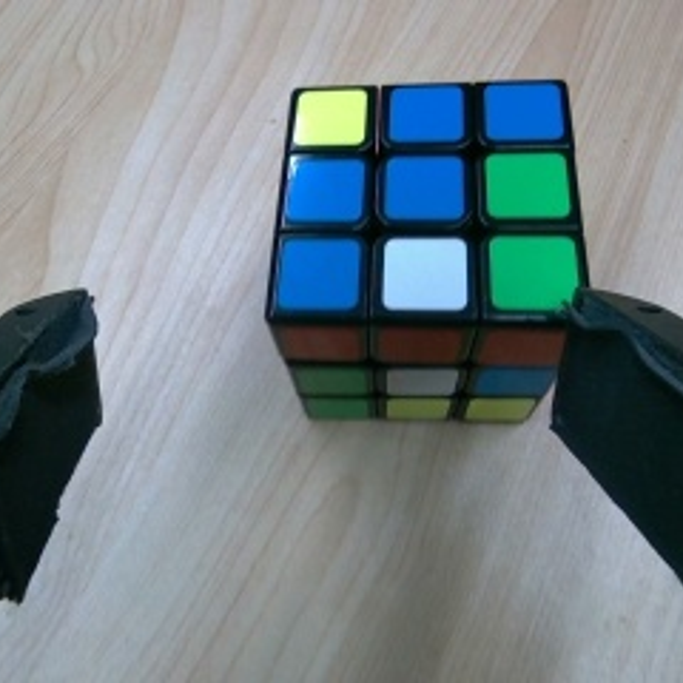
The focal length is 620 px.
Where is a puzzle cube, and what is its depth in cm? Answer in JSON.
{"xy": [428, 249], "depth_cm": 10.8}
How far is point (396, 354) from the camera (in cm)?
11.6
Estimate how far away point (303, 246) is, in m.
0.11
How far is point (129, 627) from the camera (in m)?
0.14
